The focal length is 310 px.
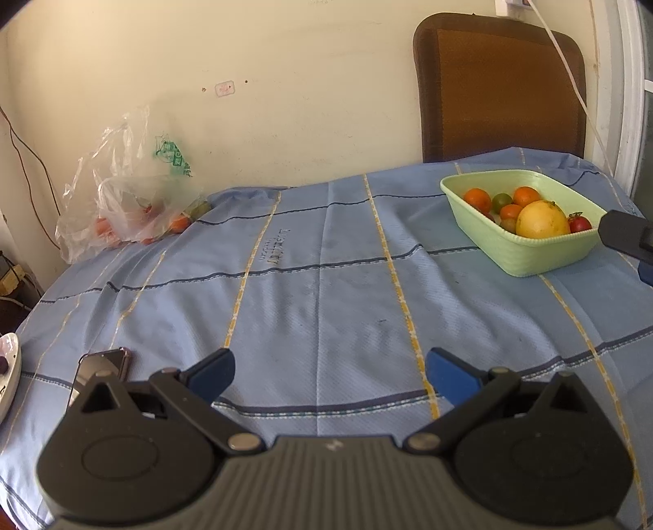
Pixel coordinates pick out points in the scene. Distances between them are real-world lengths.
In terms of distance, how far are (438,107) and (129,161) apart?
1.831 feet

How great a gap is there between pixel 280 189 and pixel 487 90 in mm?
430

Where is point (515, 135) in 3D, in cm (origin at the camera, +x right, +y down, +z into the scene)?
(34.8, -27.8, 45.8)

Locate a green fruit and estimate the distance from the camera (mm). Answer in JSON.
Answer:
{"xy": [501, 200], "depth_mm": 348}

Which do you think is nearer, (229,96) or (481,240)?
(481,240)

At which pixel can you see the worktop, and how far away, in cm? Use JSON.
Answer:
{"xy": [326, 285], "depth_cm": 30.4}

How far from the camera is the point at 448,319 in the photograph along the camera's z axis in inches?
9.57

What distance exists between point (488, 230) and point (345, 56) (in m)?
0.375

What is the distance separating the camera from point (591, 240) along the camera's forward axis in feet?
0.763

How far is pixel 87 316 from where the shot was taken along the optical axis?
0.312 m

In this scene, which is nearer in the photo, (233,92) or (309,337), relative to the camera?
(309,337)

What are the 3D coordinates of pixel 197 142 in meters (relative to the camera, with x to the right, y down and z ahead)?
(-0.259, -0.262, 0.490)

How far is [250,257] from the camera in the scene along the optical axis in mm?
368

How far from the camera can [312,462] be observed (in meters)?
0.053

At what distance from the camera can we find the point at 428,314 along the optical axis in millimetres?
252

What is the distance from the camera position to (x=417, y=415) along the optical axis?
0.182 metres

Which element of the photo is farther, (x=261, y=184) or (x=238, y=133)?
(x=261, y=184)

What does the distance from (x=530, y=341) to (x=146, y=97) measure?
2.252 ft

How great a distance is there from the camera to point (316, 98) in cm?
45.2
